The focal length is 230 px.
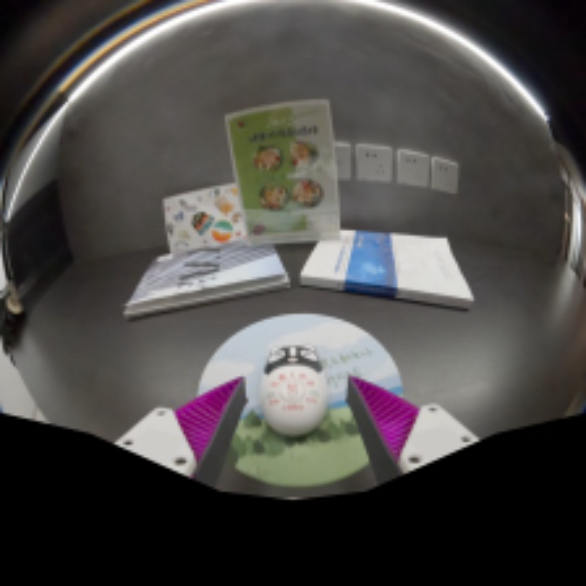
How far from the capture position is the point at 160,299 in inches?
13.45

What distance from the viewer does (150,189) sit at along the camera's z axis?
0.512 meters

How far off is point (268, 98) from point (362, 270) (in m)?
0.449

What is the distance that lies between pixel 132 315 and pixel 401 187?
0.646 meters

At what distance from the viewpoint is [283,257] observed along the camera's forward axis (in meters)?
0.476

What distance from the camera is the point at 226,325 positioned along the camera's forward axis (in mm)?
311

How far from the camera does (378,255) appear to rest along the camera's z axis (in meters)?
0.408

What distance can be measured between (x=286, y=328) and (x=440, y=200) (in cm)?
53.1

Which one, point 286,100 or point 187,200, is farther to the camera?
point 187,200

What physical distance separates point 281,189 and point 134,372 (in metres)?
0.425

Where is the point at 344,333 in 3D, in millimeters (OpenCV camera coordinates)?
(63, 51, 278)

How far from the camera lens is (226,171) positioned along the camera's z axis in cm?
49.1

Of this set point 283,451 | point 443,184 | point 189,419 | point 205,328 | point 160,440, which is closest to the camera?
point 160,440

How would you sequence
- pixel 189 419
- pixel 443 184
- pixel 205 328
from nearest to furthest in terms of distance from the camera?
pixel 189 419, pixel 205 328, pixel 443 184

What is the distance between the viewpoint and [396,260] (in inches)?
15.30

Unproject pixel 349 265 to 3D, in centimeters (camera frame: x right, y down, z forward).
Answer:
(9.6, -4.6, 38.4)

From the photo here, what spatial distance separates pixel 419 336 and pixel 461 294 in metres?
0.124

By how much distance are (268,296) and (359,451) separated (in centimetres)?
26.4

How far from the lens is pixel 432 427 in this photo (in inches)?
2.90

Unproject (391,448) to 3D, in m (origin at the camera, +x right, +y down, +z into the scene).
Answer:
(0.040, 0.064, 0.071)

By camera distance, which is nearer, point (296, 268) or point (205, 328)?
point (205, 328)

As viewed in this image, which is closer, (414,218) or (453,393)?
(453,393)

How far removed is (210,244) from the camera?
540 mm
